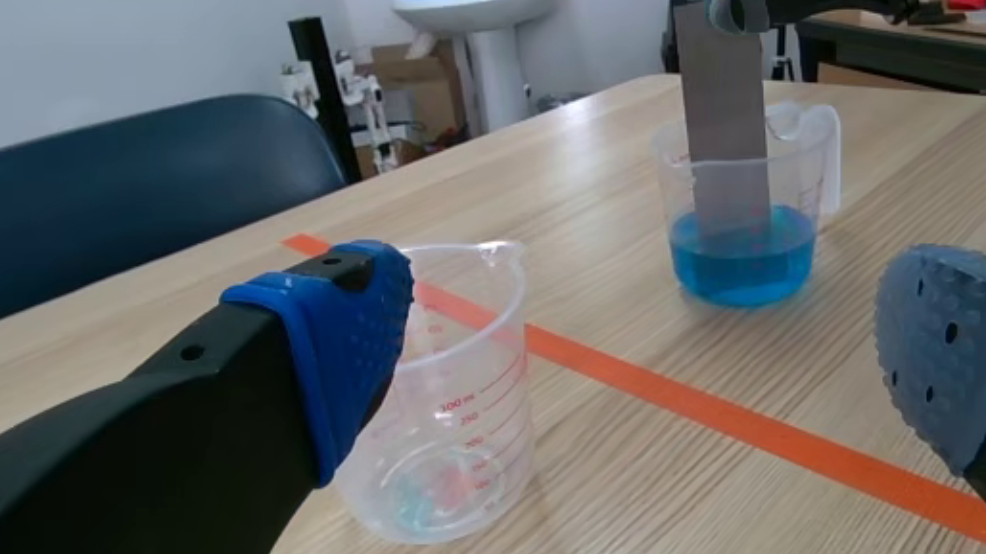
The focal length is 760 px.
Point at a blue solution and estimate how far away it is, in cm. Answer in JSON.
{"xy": [751, 265], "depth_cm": 38.4}
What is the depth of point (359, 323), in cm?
10.9
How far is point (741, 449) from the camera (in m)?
0.302
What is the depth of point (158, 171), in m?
0.695
